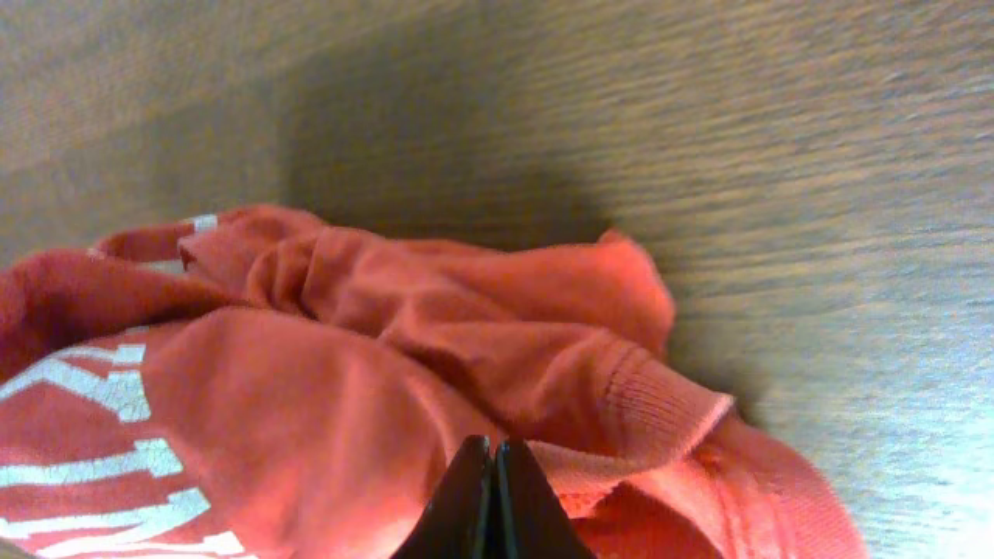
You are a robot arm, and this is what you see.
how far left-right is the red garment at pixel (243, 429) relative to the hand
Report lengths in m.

0.05m to the left

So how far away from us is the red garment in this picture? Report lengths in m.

about 0.11m

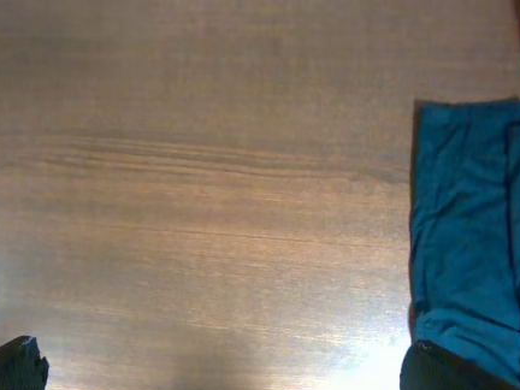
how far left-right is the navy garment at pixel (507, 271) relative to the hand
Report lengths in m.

0.30m to the right

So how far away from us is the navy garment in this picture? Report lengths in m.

about 0.41m

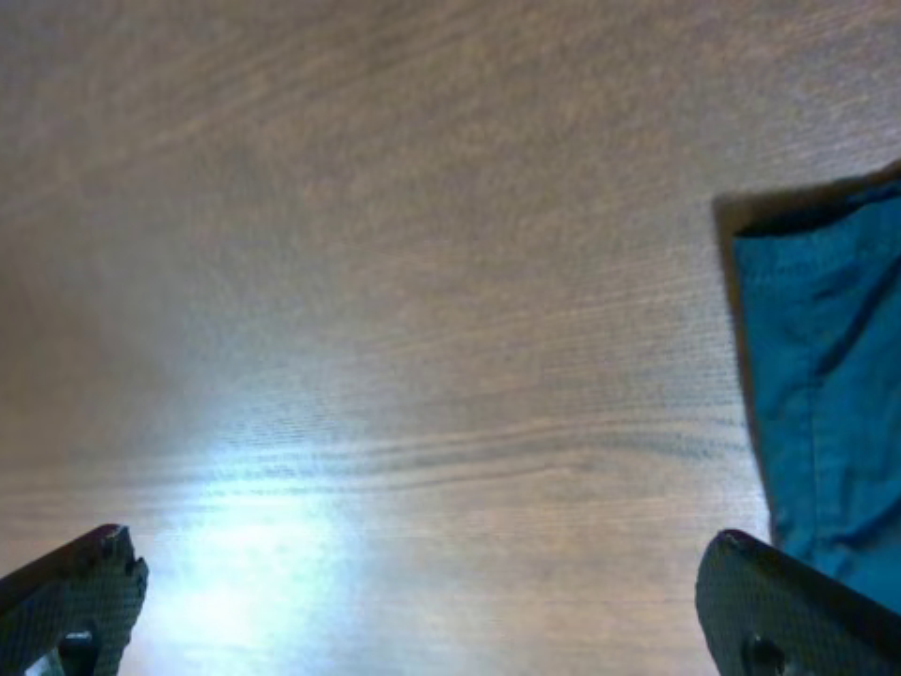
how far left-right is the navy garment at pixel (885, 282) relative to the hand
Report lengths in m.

0.14m to the right

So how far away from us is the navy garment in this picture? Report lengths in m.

about 0.19m

